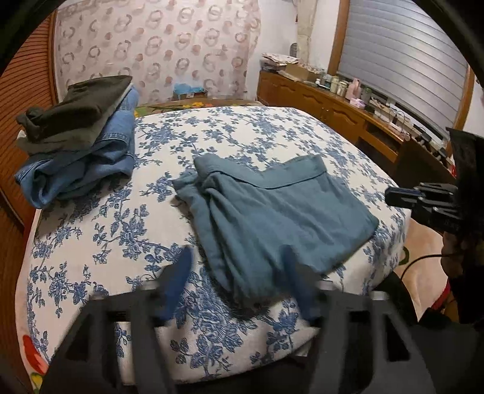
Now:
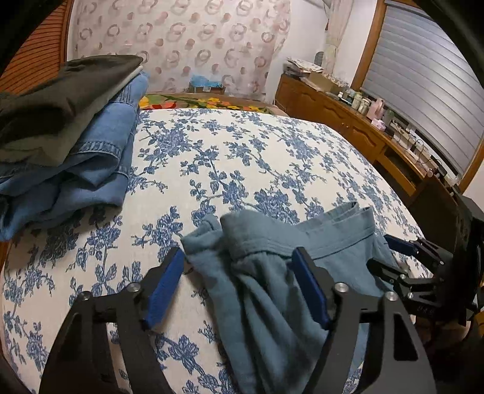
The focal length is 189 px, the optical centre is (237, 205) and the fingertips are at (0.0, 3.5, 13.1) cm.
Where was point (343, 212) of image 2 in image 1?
[294, 161]
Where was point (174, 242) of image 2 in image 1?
[168, 190]
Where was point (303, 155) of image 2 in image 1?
[268, 131]
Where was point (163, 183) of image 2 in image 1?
[159, 160]
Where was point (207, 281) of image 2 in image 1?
[189, 201]
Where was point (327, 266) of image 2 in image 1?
[280, 195]
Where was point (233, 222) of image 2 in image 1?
[200, 161]
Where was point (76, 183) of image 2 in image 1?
[99, 161]
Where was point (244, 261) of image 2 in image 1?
[207, 179]
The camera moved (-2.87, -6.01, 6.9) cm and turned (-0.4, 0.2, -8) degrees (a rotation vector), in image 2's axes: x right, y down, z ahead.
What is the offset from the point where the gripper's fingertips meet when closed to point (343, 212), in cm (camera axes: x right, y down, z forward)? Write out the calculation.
Match in image 1: (294, 161)
Lens distortion: too large to triangulate
Depth by eye ≈ 18.6 cm
Right of the camera ≈ 11.8 cm
Down from the camera ≈ 0.9 cm
Offset = (right, down, depth) − fingertips = (11.8, 0.9, 18.6) − (0.0, 3.5, 13.1) = (11.8, -2.6, 5.5) cm
Would the fingertips close on that exact spot? no
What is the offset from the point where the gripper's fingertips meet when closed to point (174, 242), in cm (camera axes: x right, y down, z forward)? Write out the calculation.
Match in image 1: (168, 190)
Lens distortion: small
Without the rotation = (168, 190) rotated by (0.4, -0.2, 8) degrees = (170, 179)
Shift in y = 179 − 242 = -63 px
Pixels from centre = 179 − 205 = -26 px
Depth = (focal length × move down − pixels from centre × move ahead) / shift = (189 × (-6.01) − (-26) × 6.9) / (-63) = (-1135.89 − (-179.4)) / (-63) = -956.49 / (-63) = 15.2 cm
Right of the camera ≈ -5.4 cm
Down from the camera ≈ 3.2 cm
Offset = (right, down, depth) − fingertips = (-5.4, 3.2, 15.2) − (0.0, 3.5, 13.1) = (-5.4, -0.3, 2.1) cm
Would the fingertips close on that exact spot? no
